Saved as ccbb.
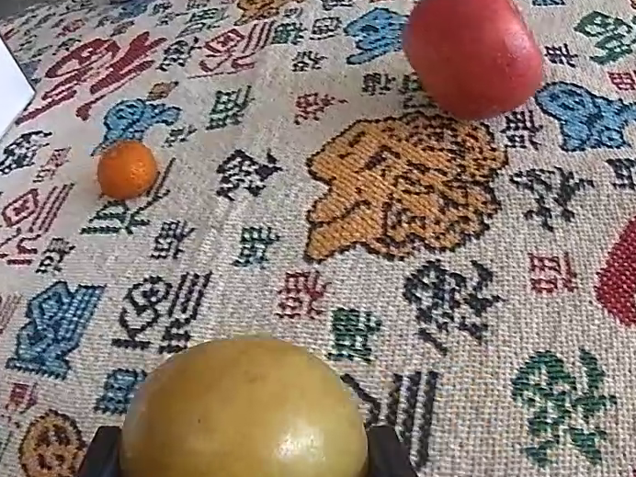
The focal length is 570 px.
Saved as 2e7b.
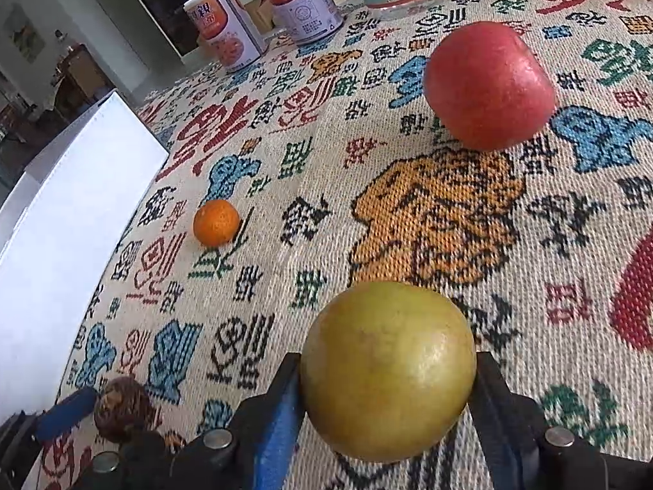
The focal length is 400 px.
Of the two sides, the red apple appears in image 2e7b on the right.
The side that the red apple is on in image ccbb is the right.
